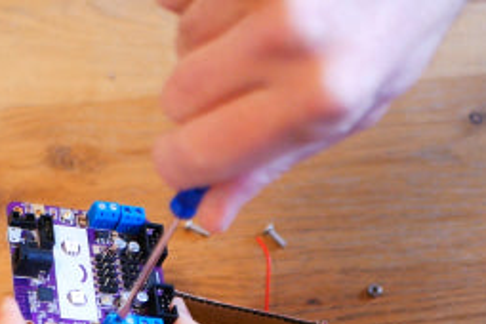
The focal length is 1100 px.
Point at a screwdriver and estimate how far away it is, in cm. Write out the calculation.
Pixel: (180, 214)
Endpoints: (121, 319), (197, 187)
Apparent size = √((197 − 121)² + (319 − 187)²) = 152 px
True size ≈ 4.8 cm
Distance from the camera = focal length × true size / apparent size = 1100 × 4.8 / 152 = 34.7 cm
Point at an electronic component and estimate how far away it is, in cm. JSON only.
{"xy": [84, 271], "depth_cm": 40.5}
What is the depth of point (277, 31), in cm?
30.5
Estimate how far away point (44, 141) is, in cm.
47.5
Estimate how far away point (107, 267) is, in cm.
40.6
